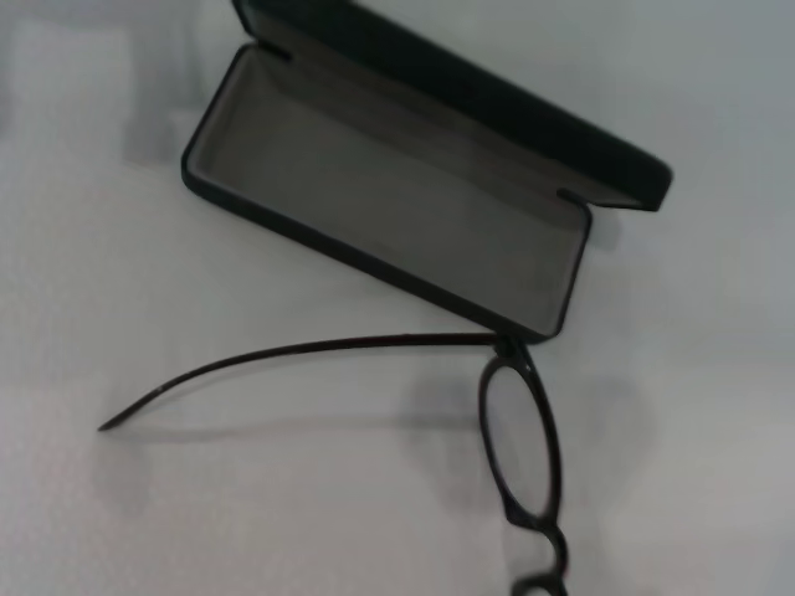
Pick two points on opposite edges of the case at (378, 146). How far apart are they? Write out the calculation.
True span ≈ 17.9 cm
Edge pixels: (225, 77), (585, 240)
Span in the image = √((585 − 225)² + (240 − 77)²) = 395 px
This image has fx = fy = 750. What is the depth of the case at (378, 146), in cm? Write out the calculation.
Depth = focal length × true span / span in the image = 750 × 17.9 / 395 = 34.0 cm
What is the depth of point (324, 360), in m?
0.312
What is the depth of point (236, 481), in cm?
28.8
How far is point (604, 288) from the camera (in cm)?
36.5
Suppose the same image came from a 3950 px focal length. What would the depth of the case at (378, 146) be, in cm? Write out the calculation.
Depth = focal length × true span / span in the image = 3950 × 17.9 / 395 = 179.0 cm
